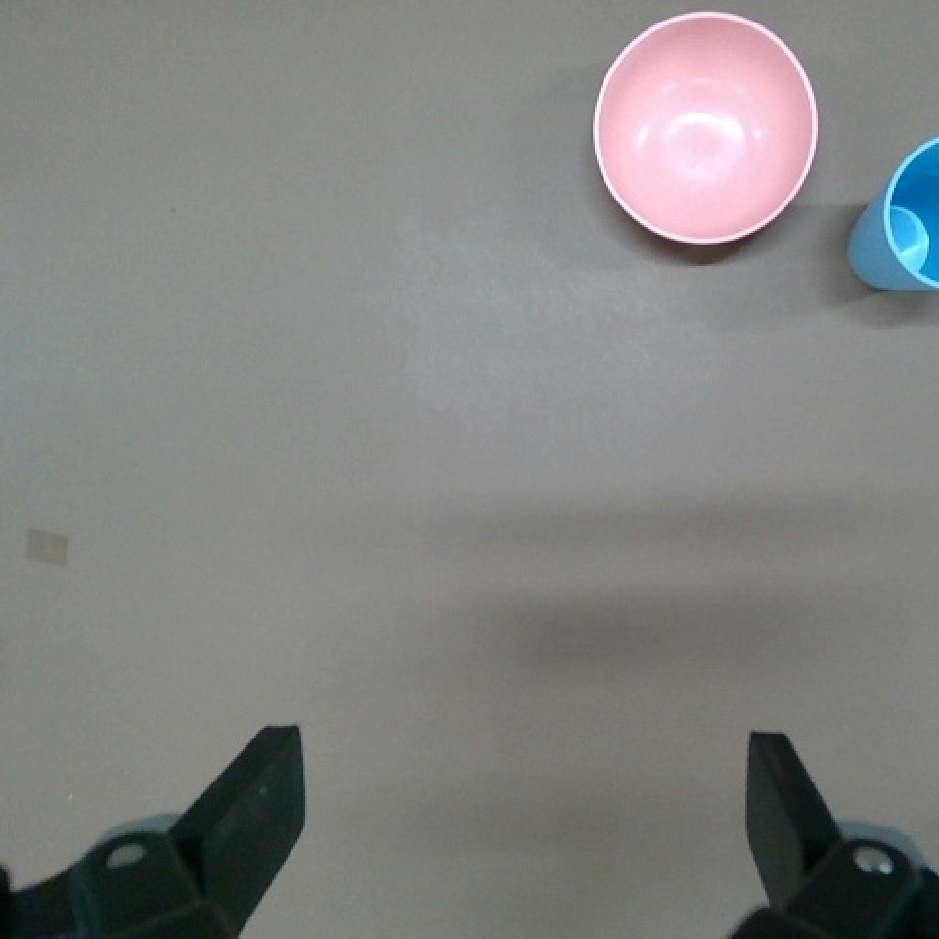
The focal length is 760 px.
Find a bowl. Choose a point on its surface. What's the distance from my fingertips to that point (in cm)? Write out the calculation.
Where the fingertips would meet: pixel (532, 748), depth: about 16.4 cm
Bowl: pixel (705, 108), depth: about 48.5 cm
Ahead = object depth - fingertip depth = 48.5 - 16.4 = 32.1 cm
Right of the fingertips: about 9.0 cm
Down from the fingertips: about -29.4 cm
Distance = sqrt(ahead^2 + right^2 + down^2) = sqrt(32.1^2 + 9.0^2 + (-29.4)^2) = 44.4 cm
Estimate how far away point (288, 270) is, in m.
0.523
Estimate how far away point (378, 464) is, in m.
0.536
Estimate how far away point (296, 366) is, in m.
0.530
